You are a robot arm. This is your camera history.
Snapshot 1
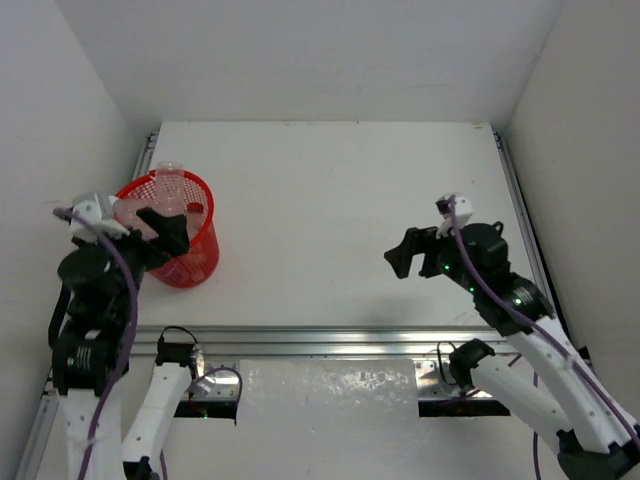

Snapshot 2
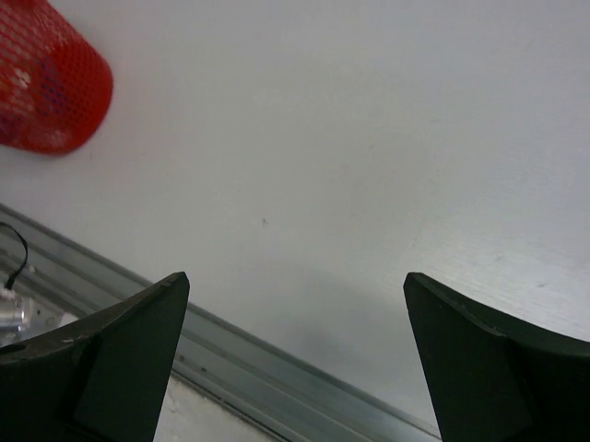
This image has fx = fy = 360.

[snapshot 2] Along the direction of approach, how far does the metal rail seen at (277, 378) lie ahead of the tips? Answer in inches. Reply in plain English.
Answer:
1.7 inches more.
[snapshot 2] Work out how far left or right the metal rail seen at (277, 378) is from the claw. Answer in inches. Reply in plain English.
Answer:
Maybe 0.8 inches to the left.
